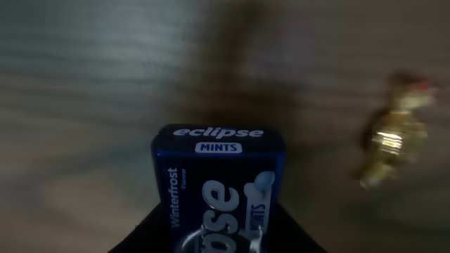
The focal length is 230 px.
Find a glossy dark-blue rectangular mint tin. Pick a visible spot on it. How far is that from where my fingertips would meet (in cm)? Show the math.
Where the fingertips would meet: pixel (224, 199), depth ≈ 9.9 cm
Glossy dark-blue rectangular mint tin: pixel (219, 169), depth ≈ 6.1 cm
Forward = object depth - fingertip depth = 6.1 - 9.9 = -3.8 cm
Right of the fingertips ≈ -0.1 cm
Down from the fingertips ≈ -2.0 cm
Straight-line distance = sqrt(forward^2 + right^2 + down^2) = sqrt((-3.8)^2 + (-0.1)^2 + (-2.0)^2) = 4.3 cm
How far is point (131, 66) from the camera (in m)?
0.096
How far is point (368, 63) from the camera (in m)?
0.094
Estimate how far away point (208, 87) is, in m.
0.099
